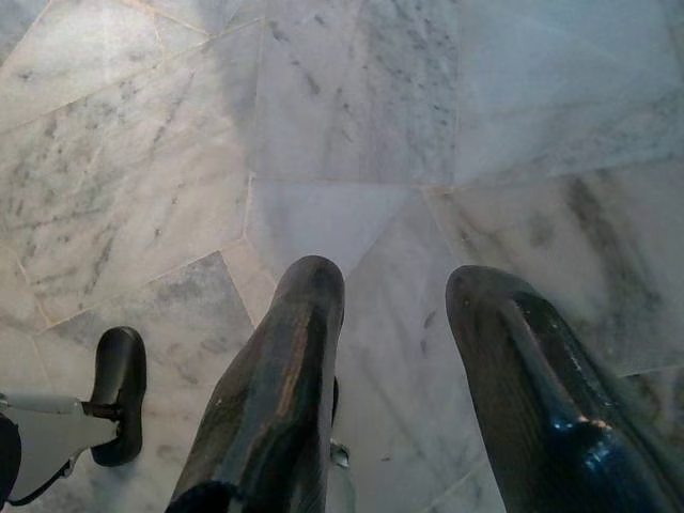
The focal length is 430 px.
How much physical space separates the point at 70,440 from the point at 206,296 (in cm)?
24.8

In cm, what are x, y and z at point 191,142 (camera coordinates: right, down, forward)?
(-23.6, -17.1, 68.0)

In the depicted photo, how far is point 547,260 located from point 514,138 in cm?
19.6

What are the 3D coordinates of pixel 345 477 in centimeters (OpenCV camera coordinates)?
(0.5, 33.0, 63.4)

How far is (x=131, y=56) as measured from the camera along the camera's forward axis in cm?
69.5

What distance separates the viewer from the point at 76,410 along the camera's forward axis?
0.496 meters

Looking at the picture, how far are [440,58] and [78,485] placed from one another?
849 mm

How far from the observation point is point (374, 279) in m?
0.661

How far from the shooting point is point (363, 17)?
699 mm

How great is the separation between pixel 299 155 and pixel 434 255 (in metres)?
0.260

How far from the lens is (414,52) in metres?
0.690

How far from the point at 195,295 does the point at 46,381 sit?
254mm

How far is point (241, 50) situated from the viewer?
27.30 inches

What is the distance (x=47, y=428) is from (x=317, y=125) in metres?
0.518

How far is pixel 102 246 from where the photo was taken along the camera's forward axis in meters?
0.668

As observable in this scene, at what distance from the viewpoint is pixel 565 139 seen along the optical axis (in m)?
0.679

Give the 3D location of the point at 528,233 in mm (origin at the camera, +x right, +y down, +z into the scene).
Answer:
(287, -28, 667)

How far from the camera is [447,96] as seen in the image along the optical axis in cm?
68.2
